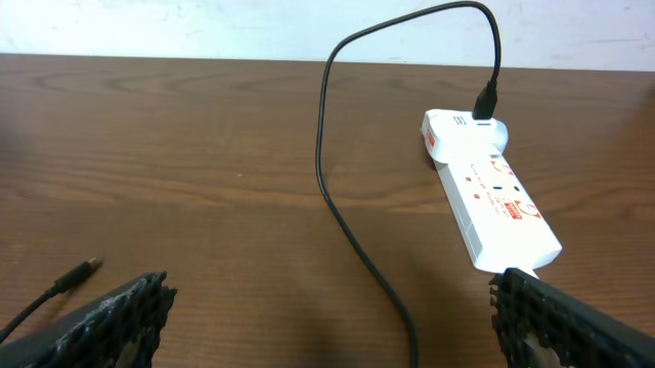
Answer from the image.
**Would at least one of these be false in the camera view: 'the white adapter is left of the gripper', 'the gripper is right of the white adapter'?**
yes

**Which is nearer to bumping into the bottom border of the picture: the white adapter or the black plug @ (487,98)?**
the white adapter

